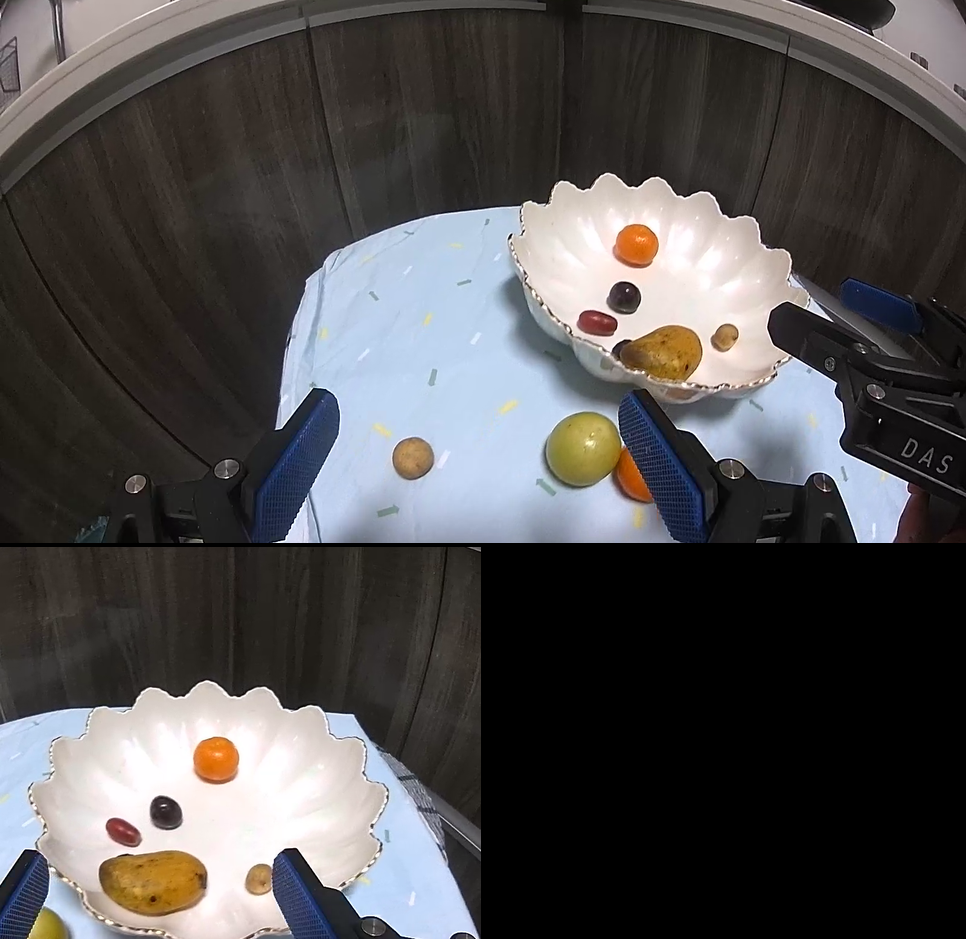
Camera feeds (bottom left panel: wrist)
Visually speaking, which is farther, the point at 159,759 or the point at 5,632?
the point at 5,632

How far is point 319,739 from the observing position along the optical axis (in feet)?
1.136

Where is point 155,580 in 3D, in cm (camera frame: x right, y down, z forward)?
(-12.4, -26.0, 51.9)

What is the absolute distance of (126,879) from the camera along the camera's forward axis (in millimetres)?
210

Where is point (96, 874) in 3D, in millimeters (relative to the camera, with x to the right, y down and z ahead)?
(-102, 98, 235)

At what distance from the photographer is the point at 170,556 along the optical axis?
514mm

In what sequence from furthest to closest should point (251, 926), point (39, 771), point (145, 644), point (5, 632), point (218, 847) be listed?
point (145, 644) → point (5, 632) → point (39, 771) → point (218, 847) → point (251, 926)

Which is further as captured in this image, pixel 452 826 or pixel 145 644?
pixel 145 644

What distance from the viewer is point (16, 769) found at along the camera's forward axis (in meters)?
0.345

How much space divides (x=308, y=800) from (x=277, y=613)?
352mm

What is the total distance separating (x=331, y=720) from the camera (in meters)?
0.460

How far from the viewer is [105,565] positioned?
45.4 cm

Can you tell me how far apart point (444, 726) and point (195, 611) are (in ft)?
1.438

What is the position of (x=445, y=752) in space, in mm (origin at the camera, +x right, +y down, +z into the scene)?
(266, 9, 405)

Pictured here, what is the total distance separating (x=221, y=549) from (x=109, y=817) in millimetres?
492

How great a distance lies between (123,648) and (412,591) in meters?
0.436

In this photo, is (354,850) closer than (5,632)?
Yes

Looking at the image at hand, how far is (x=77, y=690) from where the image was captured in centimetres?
52.4

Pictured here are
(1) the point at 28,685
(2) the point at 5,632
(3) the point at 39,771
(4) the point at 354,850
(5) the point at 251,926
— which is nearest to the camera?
(5) the point at 251,926

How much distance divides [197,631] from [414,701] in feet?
1.279

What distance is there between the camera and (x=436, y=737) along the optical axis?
410 mm

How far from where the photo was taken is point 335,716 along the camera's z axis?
46.9 cm

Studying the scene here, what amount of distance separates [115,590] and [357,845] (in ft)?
1.549
